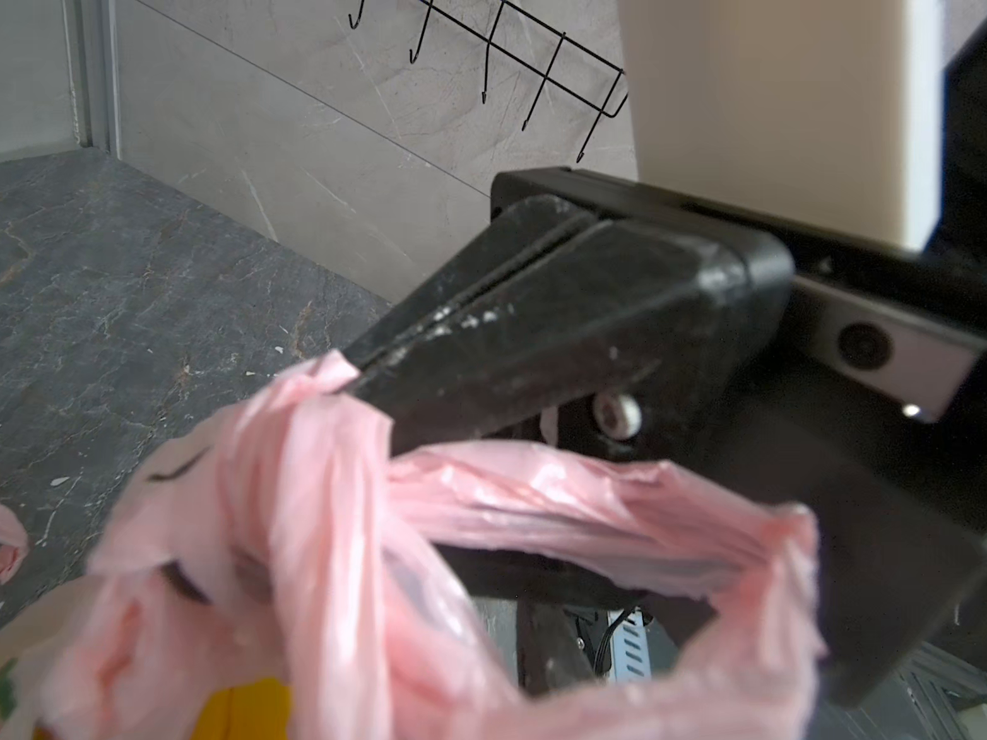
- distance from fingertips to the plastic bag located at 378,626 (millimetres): 59
